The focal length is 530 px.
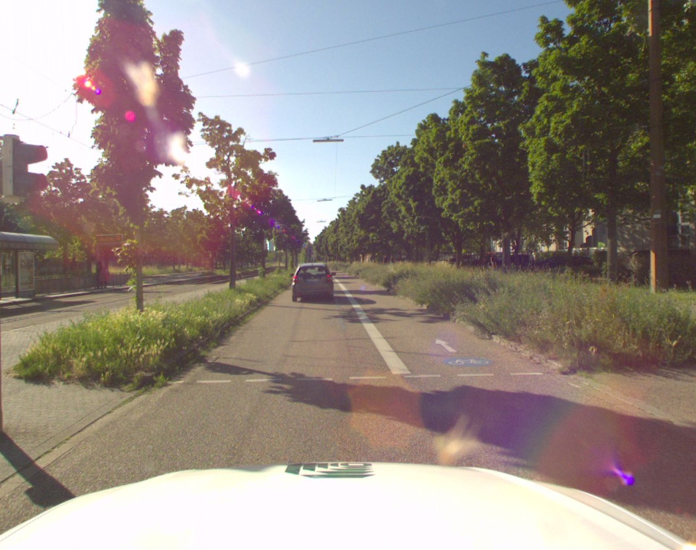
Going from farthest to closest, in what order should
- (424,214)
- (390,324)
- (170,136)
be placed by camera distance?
(424,214) > (390,324) > (170,136)

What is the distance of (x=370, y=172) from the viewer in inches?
2643

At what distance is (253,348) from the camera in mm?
9908

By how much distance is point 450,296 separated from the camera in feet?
44.4

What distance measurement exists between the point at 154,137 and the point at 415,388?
23.3 feet

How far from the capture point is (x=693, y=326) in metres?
7.99

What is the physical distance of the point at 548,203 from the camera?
20633 mm

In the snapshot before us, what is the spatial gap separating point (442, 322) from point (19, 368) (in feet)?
29.1

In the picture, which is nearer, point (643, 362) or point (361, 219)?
point (643, 362)

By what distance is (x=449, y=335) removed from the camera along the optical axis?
10.7 m

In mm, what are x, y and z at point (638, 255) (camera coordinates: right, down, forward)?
(15316, -1035, 28849)

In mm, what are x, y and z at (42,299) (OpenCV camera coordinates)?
(-13702, 1039, 23019)

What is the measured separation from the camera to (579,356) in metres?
7.36

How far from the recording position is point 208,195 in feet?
63.9

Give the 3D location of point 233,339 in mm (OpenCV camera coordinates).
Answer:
(-2424, 1330, 11051)

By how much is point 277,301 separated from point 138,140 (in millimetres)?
12001

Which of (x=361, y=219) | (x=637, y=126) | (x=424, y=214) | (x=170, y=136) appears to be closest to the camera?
(x=170, y=136)

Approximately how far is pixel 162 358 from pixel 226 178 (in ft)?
42.8

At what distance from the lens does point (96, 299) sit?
2391 centimetres

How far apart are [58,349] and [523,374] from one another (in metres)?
6.68

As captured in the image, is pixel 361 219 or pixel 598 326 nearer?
pixel 598 326

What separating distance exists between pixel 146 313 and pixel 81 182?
172 ft

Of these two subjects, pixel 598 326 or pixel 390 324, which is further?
pixel 390 324
